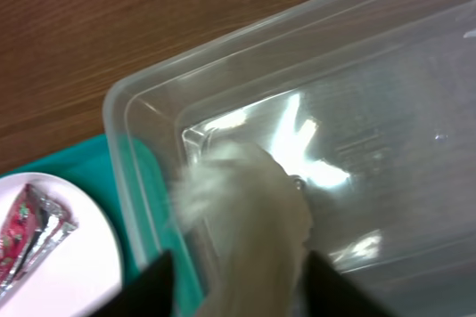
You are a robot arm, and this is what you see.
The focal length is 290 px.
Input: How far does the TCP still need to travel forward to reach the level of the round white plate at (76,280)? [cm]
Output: 12.1cm
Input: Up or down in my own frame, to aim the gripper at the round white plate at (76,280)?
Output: down
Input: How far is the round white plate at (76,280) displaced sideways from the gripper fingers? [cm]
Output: 15.0cm to the left
